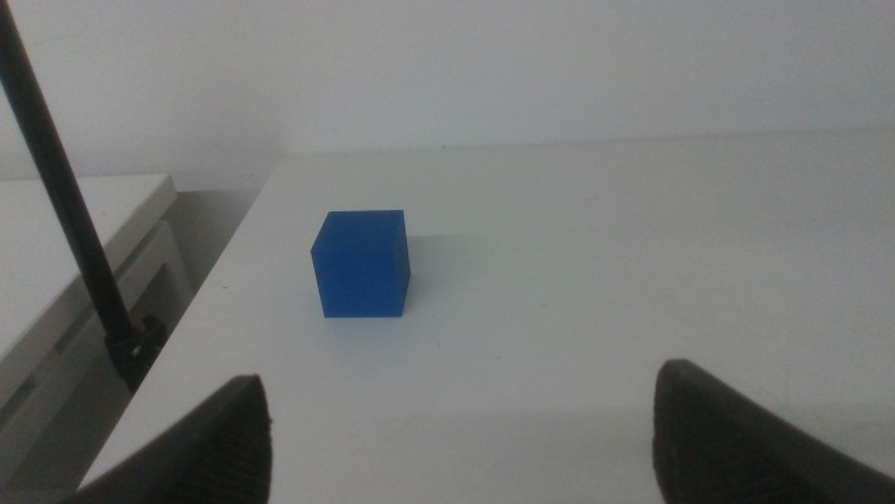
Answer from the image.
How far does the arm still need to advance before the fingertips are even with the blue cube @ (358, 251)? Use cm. 23.8
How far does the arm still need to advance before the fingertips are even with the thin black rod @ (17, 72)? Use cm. 28.1
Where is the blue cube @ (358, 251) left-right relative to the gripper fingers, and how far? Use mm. left by 54
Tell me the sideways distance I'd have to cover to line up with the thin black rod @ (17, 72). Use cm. left by 25.3
